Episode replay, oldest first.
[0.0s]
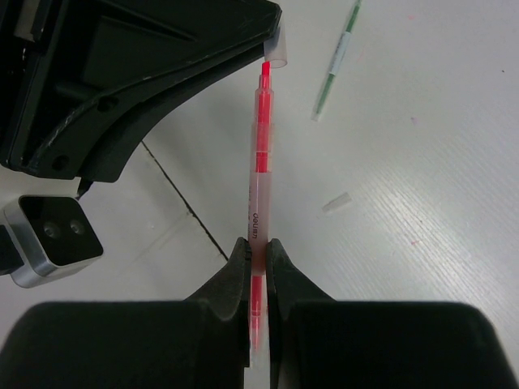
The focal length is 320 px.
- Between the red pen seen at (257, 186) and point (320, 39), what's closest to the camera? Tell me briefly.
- Going with the red pen seen at (257, 186).
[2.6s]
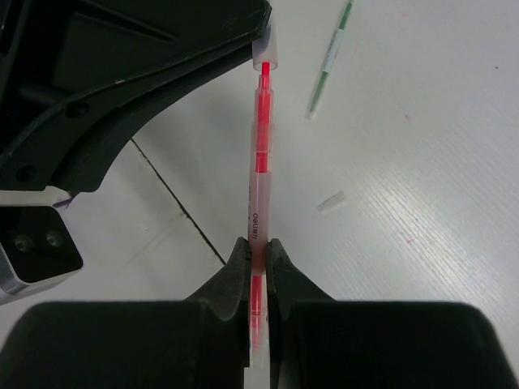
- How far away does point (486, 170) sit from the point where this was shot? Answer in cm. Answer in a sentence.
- Point (486, 170) sits about 31 cm away.
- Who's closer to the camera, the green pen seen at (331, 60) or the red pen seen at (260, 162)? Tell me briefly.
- Looks like the red pen.
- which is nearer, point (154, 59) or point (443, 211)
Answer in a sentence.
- The closer one is point (154, 59).
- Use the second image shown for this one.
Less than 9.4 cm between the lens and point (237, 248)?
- no
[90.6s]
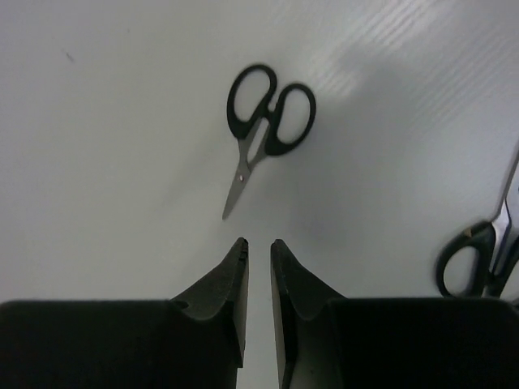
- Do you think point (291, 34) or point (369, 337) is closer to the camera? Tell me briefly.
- Point (369, 337), by the look of it.
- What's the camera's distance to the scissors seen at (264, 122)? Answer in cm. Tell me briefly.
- Depth: 21 cm.
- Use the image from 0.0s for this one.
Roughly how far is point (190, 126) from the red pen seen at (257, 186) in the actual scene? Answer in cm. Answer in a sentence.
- My estimate is 29 cm.
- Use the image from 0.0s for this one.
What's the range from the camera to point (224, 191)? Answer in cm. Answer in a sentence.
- That's 39 cm.
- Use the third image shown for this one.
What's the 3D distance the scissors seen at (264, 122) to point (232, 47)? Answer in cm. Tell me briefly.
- 5 cm or so.
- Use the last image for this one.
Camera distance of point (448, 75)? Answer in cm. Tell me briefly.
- Maybe 17 cm.
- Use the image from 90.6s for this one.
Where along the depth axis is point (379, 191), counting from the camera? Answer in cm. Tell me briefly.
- 21 cm or so.
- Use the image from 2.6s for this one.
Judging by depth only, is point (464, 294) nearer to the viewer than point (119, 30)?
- no
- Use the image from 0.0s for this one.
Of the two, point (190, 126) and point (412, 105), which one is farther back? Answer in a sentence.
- I think point (190, 126).
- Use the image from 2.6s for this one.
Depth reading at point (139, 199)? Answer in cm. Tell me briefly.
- 41 cm, roughly.
